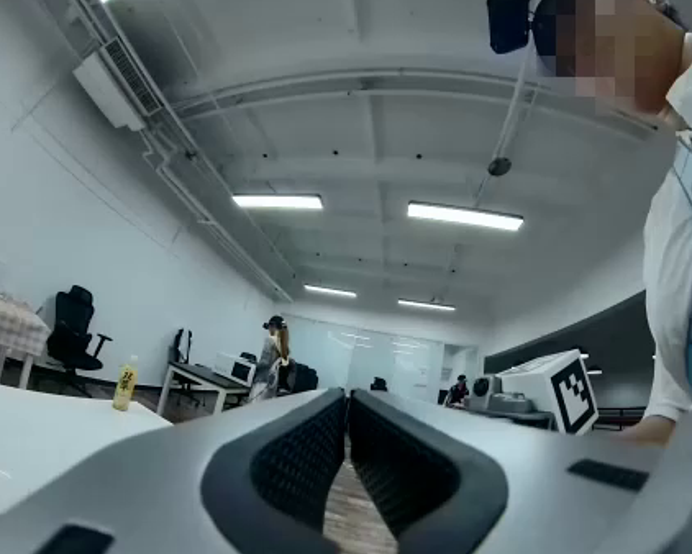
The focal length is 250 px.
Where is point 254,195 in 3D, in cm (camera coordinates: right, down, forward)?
(-109.0, -97.2, 279.2)

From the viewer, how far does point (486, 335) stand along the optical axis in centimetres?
533.1

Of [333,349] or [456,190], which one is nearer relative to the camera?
[456,190]

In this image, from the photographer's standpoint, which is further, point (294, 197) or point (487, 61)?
point (294, 197)

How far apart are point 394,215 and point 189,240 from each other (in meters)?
3.355

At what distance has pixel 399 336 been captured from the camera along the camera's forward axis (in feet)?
17.915

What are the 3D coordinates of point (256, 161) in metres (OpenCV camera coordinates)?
(-1.307, -1.690, 3.316)

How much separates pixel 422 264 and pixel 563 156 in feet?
10.830

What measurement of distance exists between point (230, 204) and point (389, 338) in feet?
14.023

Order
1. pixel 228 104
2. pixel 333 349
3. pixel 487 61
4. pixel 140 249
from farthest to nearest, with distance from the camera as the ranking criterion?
1. pixel 333 349
2. pixel 140 249
3. pixel 228 104
4. pixel 487 61

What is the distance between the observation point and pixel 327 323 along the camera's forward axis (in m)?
5.706

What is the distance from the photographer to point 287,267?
5.615 metres

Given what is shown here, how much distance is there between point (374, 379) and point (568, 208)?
4309 millimetres

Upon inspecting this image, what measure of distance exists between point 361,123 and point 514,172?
188.3cm

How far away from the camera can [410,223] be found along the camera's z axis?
12.943 feet

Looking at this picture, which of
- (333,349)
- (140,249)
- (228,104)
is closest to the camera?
(228,104)

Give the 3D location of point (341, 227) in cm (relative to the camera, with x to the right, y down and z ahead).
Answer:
(-7.6, -92.3, 449.8)

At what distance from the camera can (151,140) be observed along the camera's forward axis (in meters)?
2.178

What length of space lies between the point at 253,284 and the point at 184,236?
223.7 centimetres

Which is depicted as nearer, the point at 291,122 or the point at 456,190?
the point at 291,122

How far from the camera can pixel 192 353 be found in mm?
3881

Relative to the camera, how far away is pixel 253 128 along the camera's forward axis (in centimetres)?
274.1

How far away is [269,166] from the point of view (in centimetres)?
338.0
